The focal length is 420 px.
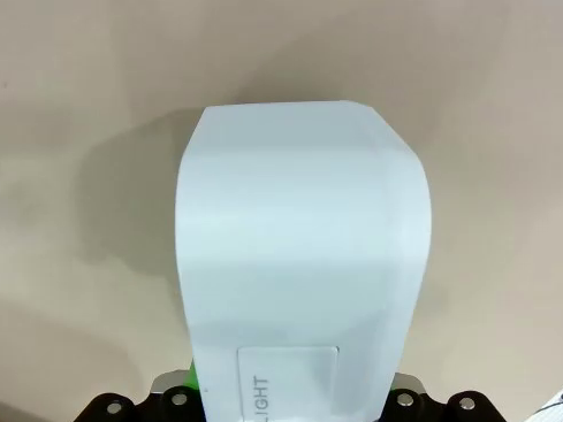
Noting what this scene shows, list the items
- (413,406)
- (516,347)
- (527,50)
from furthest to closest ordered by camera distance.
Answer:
(516,347) → (527,50) → (413,406)

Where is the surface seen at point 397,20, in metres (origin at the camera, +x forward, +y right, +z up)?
(0.116, 0.036, 0.059)

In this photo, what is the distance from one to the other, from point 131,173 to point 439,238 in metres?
0.121

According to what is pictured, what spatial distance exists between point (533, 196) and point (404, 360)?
0.107m

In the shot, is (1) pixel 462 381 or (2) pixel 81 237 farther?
(1) pixel 462 381

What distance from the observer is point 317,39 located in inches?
4.62

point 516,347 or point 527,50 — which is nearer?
point 527,50

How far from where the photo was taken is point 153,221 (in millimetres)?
143

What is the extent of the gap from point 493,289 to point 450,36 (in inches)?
4.91

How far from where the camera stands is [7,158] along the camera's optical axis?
12.2cm

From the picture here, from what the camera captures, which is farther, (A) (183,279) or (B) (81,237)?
(B) (81,237)

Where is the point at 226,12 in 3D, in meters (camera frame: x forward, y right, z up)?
(0.110, -0.016, 0.057)

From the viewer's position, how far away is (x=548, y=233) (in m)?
0.171

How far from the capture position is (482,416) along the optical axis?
91 millimetres

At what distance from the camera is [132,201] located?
0.138 meters

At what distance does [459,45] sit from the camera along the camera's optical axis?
0.122 metres

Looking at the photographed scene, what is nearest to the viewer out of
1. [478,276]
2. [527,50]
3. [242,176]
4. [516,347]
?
[242,176]

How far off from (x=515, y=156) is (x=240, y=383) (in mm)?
133

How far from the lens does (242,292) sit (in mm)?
73

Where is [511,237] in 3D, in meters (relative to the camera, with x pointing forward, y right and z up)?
(0.168, 0.104, -0.011)

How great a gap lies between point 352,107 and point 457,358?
0.175 metres

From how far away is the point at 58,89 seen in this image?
11.4 centimetres
